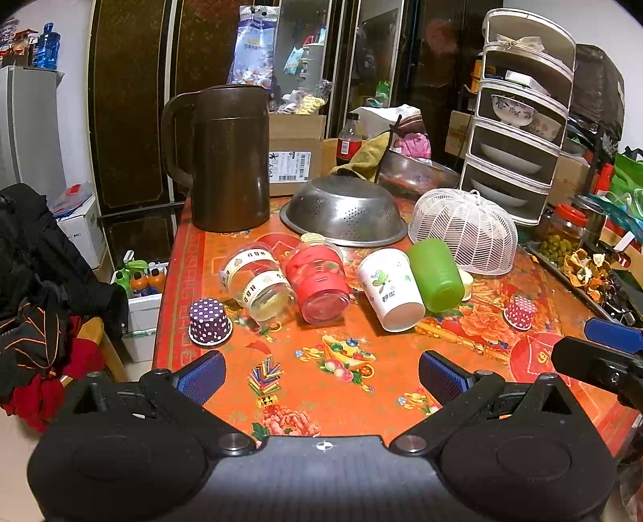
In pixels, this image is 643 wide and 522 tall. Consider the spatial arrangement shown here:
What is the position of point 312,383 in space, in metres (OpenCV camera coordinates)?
(-0.008, 0.094, 0.274)

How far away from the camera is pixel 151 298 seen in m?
0.953

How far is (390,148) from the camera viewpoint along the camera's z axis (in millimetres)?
678

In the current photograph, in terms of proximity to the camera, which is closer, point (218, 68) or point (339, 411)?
point (339, 411)

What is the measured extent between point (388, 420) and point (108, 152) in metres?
1.170

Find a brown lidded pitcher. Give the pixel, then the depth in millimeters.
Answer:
(229, 159), 449 millimeters

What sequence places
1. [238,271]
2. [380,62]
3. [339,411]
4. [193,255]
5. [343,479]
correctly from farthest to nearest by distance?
[380,62] → [193,255] → [238,271] → [339,411] → [343,479]

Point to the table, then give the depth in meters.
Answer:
(402, 406), 0.259 meters

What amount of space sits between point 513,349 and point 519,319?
0.050 metres

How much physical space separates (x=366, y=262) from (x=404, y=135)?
49.8 centimetres

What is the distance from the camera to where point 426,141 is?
661 millimetres

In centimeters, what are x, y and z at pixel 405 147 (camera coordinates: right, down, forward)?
(21.5, -34.8, 67.8)

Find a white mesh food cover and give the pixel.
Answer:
(462, 231)

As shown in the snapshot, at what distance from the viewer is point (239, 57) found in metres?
0.748

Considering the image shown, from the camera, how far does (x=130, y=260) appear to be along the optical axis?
1.012m

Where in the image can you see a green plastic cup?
(436, 275)

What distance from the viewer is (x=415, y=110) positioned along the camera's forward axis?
628 mm

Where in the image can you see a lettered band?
[257,283]

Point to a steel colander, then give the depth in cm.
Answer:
(346, 211), 49.9 cm

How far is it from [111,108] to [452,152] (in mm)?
1462

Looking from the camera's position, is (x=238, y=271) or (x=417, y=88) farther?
(x=417, y=88)

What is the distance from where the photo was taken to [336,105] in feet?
3.373

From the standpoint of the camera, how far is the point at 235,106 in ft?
1.317
